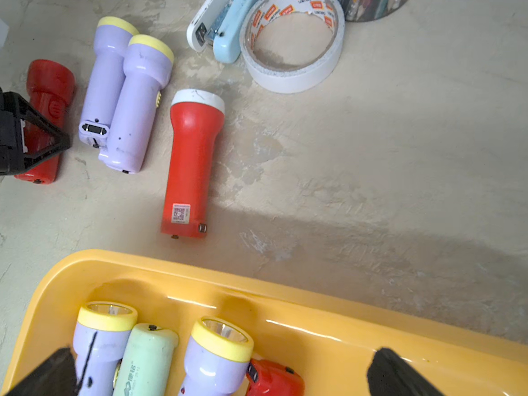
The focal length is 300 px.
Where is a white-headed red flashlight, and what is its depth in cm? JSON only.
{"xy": [194, 154], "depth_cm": 25.9}
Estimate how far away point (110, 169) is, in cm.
32.1
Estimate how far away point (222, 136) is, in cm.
29.1
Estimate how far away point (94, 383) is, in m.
0.231
